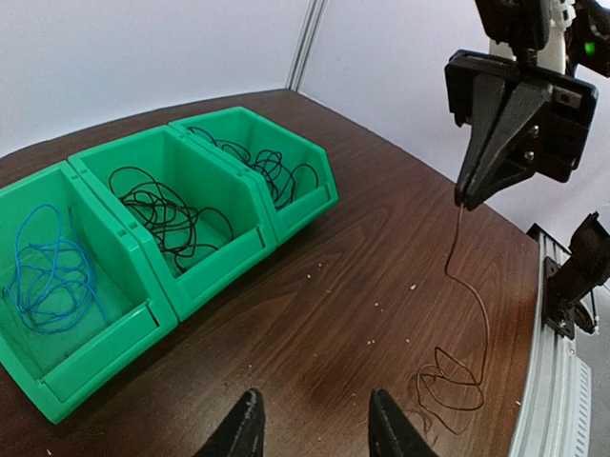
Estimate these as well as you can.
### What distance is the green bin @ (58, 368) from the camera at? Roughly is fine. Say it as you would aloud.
One hundred forty-four millimetres.

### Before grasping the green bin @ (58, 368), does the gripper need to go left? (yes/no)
Yes.

